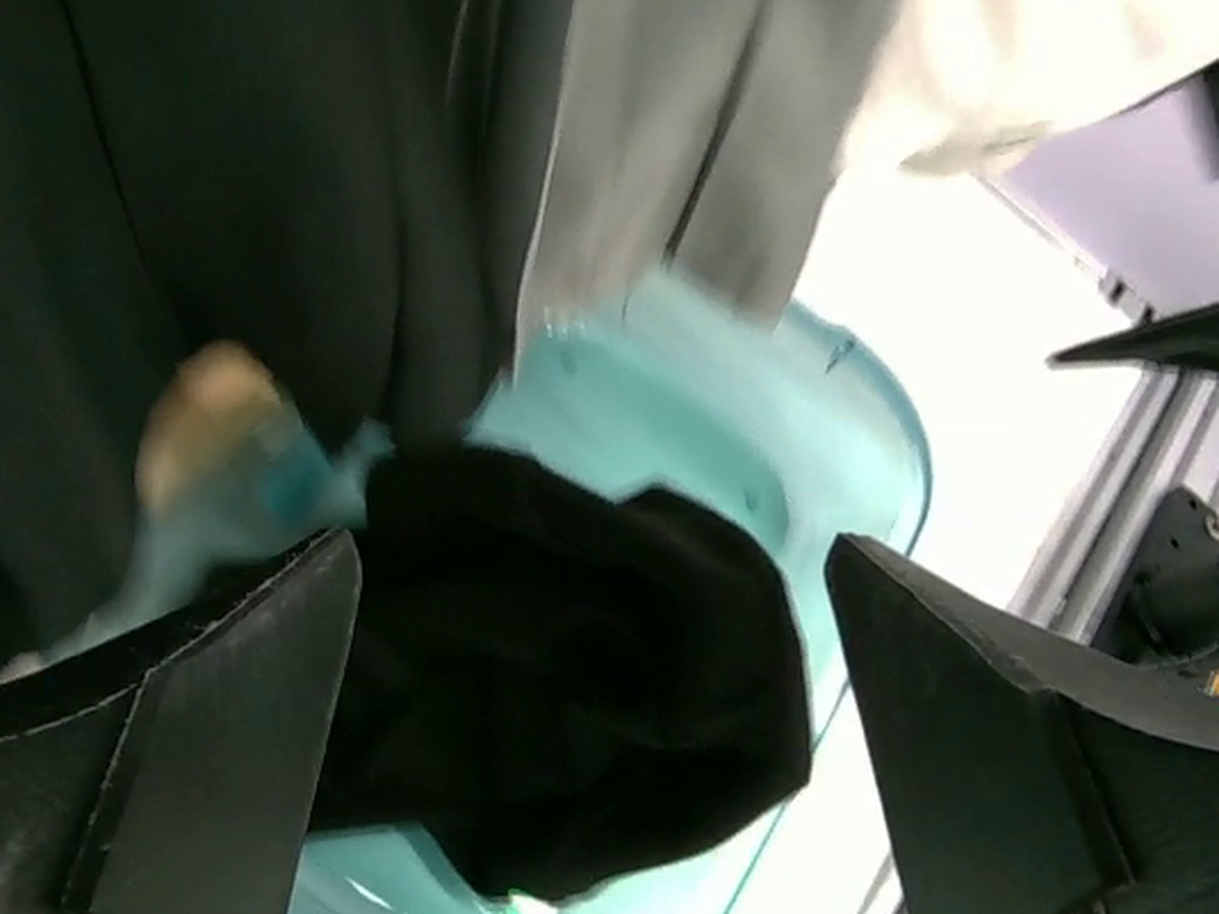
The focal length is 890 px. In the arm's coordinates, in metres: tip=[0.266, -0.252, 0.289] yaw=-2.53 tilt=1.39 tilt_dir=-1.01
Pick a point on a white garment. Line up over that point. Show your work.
White garment: at (1056, 5)
Spot straight below the gripper: (440, 778)
Offset right in the picture ≈ 0.114 m
Offset up in the picture ≈ 0.159 m
Picture right, in the arm's axes = (cos(yaw), sin(yaw)) = (cos(-2.53), sin(-2.53)) = (-0.819, -0.574)
Picture up, in the arm's axes = (-sin(yaw), cos(yaw)) = (0.574, -0.819)
Move = offset right × picture right + offset up × picture up = 0.114 × (-0.819, -0.574) + 0.159 × (0.574, -0.819) = (-0.002, -0.196) m
Target = tip + move = (0.266, -0.252) + (-0.002, -0.196) = (0.264, -0.448) m
Length of the move = √((-0.002)² + (-0.196)²) = 0.196 m
Lined up before moving (within 0.02 m)? 0.196 ≥ 0.02, so no
